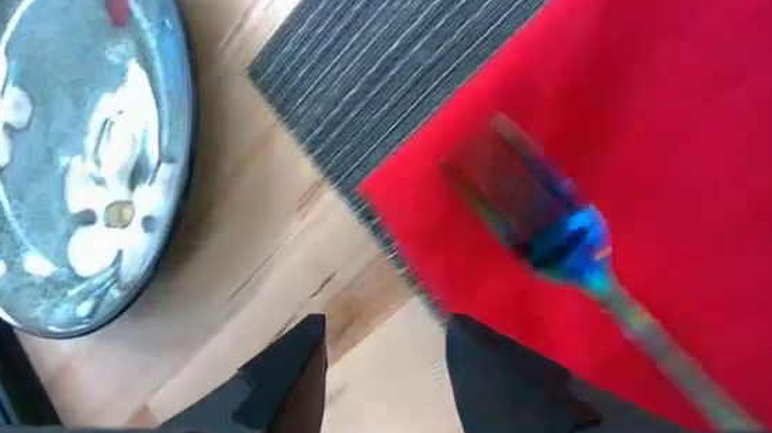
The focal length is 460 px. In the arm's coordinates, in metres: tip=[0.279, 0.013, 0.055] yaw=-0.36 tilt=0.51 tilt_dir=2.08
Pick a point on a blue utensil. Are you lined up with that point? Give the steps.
Blue utensil: pixel (582, 265)
Going straight down, the gripper lands at: (435, 305)
Error right in the picture ≈ 0.046 m
Error up in the picture ≈ 0.015 m
Picture right, in the arm's axes = (cos(yaw), sin(yaw)) = (cos(-0.36), sin(-0.36)) = (0.936, -0.352)
Picture up, in the arm's axes = (-sin(yaw), cos(yaw)) = (0.352, 0.936)
Move = error right × picture right + error up × picture up = 0.046 × (0.936, -0.352) + 0.015 × (0.352, 0.936) = (0.048, -0.002) m
New position = tip + move = (0.279, 0.013) + (0.048, -0.002) = (0.327, 0.011) m
Length of the move = √(0.048² + (-0.002)²) = 0.048 m
Lined up (within 0.02 m)? 0.048 ≥ 0.02, so no
